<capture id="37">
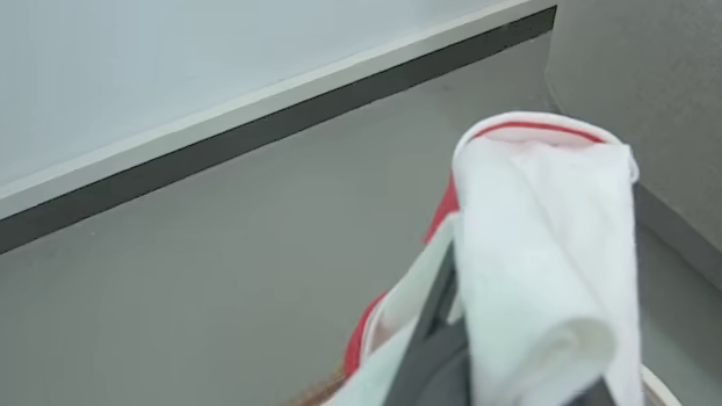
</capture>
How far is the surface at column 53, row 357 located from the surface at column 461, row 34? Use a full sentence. distance from the surface at column 53, row 357 to the surface at column 461, row 34 is roughly 54.6 cm
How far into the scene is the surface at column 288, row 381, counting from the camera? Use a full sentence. The surface at column 288, row 381 lies at roughly 50.5 cm from the camera.
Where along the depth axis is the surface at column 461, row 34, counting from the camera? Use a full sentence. The picture puts the surface at column 461, row 34 at a depth of 70.9 cm.
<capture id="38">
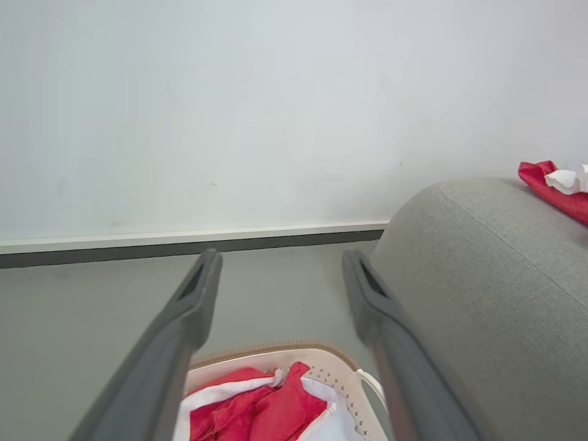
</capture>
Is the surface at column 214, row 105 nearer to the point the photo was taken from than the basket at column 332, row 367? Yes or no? no
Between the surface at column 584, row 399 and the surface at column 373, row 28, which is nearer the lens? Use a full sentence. Comparing the surface at column 373, row 28 and the surface at column 584, row 399, the smaller distance from the camera belongs to the surface at column 584, row 399.
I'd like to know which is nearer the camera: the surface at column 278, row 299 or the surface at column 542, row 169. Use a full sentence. Between the surface at column 278, row 299 and the surface at column 542, row 169, the one more in the foreground is the surface at column 542, row 169.
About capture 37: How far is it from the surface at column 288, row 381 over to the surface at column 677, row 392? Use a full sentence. The distance separating the surface at column 288, row 381 and the surface at column 677, row 392 is roughly 33.8 cm.
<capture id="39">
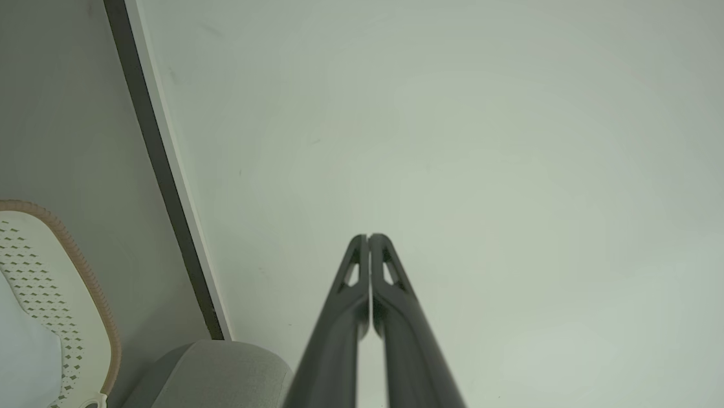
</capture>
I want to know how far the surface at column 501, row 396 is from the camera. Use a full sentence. The estimated depth of the surface at column 501, row 396 from the camera is 103.8 cm.
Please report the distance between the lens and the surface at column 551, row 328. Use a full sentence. The surface at column 551, row 328 sits 89.0 cm from the camera.
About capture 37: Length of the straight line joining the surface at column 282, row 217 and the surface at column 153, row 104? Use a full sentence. Measured in 3D, the distance from the surface at column 282, row 217 to the surface at column 153, row 104 is 16.2 cm.
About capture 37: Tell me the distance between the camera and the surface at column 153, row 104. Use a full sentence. The surface at column 153, row 104 lies at roughly 59.8 cm from the camera.
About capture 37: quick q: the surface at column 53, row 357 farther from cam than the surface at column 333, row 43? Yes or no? no
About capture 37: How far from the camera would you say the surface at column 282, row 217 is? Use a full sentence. From the look of it, the surface at column 282, row 217 is 61.9 cm from the camera.
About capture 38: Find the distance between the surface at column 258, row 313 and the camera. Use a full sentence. The surface at column 258, row 313 lies at roughly 63.6 cm from the camera.
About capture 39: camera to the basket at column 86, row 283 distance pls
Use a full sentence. Measured from the camera, the basket at column 86, row 283 is 38.2 cm away.
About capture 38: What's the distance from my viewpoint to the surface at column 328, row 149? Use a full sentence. From the look of it, the surface at column 328, row 149 is 69.5 cm from the camera.
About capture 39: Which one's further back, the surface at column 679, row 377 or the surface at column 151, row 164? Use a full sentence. Of the two, the surface at column 679, row 377 and the surface at column 151, row 164, the farther is the surface at column 679, row 377.
